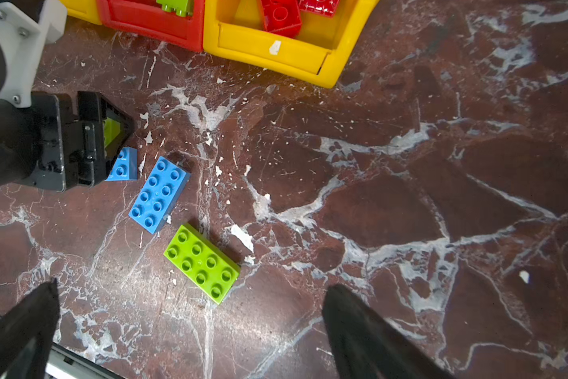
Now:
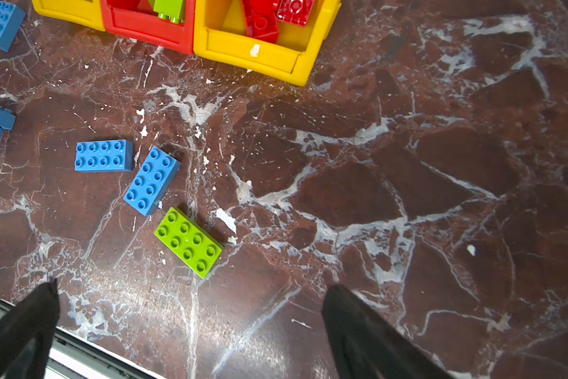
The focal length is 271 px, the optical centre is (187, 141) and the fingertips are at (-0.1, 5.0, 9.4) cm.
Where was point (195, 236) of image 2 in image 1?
[208, 258]
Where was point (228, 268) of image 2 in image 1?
[245, 290]
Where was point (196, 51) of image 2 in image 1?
[206, 48]
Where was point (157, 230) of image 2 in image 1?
[167, 251]
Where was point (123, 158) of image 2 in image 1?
[127, 167]
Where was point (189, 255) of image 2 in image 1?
[202, 279]
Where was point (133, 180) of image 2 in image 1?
[139, 194]
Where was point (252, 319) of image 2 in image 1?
[272, 347]
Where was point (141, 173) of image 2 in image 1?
[147, 187]
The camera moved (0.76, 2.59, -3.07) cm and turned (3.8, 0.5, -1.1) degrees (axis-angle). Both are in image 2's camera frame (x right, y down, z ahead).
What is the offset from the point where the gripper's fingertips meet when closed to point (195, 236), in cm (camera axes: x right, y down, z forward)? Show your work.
Same point in image 1: (208, 258)
Lens distortion: small
With the camera's turn undone = (208, 258) rotated by (-3.8, -0.5, 1.1) degrees = (204, 280)
Shift in y = 280 − 236 = 44 px
Pixels from centre = 280 − 141 = 139 px
Depth = (focal length × move down − pixels from centre × move ahead) ÷ shift = (271 × 2.59 − 139 × (-3.07)) ÷ 44 = (701.89 − (-426.73)) ÷ 44 = 1128.62 ÷ 44 = 25.7 cm
Right of the camera ≈ 0.7 cm
Down from the camera ≈ 8.5 cm
From the fingertips = (right, down, depth) − fingertips = (0.7, 8.5, 25.7) − (-0.1, 5.0, 9.4) = (0.8, 3.5, 16.3) cm
Between the fingers? no
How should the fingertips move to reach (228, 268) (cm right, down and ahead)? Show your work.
Same point in image 1: (245, 290)
Lens distortion: small
With the camera's turn undone = (245, 290) rotated by (-3.8, -0.5, 1.1) degrees = (242, 315)
Shift in y = 315 − 268 = 47 px
Pixels from centre = 315 − 141 = 174 px
Depth = (focal length × move down − pixels from centre × move ahead) ÷ shift = (271 × 2.59 − 174 × (-3.07)) ÷ 47 = (701.89 − (-534.18)) ÷ 47 = 1236.07 ÷ 47 = 26.3 cm
Right of the camera ≈ 4.0 cm
Down from the camera ≈ 11.6 cm
From the fingertips = (right, down, depth) − fingertips = (4.0, 11.6, 26.3) − (-0.1, 5.0, 9.4) = (4.1, 6.6, 16.9) cm
Between the fingers? no
